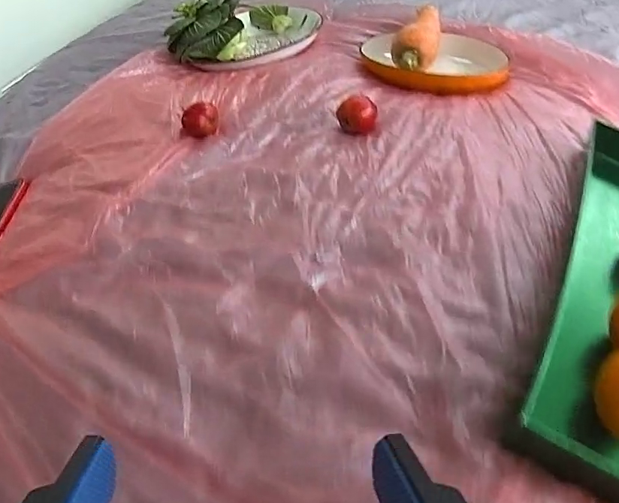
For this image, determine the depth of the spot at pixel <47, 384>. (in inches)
Roughly 9.2 inches from the viewpoint.
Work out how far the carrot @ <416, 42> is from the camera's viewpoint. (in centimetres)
That's 44.9 centimetres.
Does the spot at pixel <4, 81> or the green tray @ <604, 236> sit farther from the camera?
The spot at pixel <4, 81> is further away.
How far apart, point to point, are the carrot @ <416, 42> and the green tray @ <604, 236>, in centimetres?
Just about 27.8 centimetres.
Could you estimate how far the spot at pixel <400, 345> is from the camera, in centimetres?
Close to 23.8 centimetres.
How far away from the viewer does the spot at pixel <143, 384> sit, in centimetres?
Estimated at 23.3 centimetres.
